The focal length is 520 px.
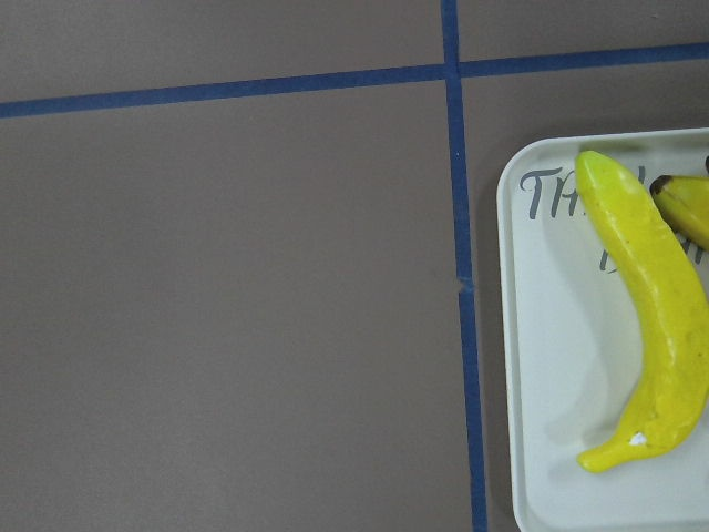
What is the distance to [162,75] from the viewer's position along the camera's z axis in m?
0.335

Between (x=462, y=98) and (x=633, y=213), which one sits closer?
(x=633, y=213)

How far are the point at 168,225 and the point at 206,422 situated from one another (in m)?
0.135

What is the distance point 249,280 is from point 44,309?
5.62 inches

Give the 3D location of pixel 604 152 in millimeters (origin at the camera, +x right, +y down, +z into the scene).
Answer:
(157, -74, 325)

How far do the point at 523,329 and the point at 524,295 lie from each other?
2.2 centimetres

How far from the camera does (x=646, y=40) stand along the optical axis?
0.321 m

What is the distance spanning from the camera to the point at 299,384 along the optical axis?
0.345m

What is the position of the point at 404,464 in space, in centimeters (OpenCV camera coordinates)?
(3.3, 13.1, 34.5)

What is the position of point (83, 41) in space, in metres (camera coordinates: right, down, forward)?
(-0.177, -0.149, 0.336)

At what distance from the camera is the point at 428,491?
34.5 cm

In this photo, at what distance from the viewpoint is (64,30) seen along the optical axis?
33.6 centimetres

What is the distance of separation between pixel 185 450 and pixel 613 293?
0.303 m

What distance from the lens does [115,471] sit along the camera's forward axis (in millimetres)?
355

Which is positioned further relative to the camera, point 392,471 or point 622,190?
point 392,471

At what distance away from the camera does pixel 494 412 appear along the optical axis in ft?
1.115

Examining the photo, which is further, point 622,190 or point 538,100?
point 538,100

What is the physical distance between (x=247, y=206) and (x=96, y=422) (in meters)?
0.182

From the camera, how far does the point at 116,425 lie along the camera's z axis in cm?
35.2

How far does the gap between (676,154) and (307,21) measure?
24.9cm

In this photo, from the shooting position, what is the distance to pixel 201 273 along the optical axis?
13.49 inches
